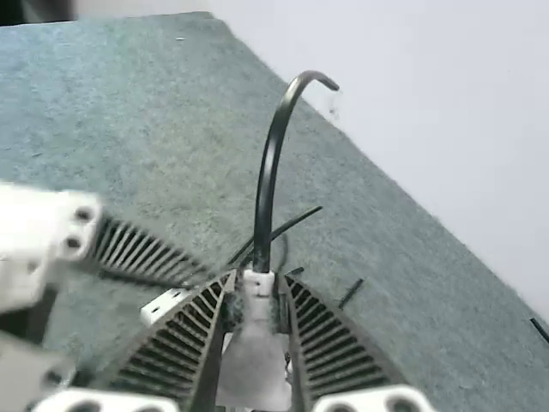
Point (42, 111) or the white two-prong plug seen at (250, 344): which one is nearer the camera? The white two-prong plug seen at (250, 344), I think.
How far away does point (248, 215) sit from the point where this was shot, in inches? I'd estimate 16.9 in.
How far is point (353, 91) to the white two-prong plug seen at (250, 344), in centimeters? About 48.6 cm.
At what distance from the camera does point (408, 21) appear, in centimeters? Its depth is about 44.8 cm.
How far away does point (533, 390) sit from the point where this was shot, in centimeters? 40.6 cm or so.
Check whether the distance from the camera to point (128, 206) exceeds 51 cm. No
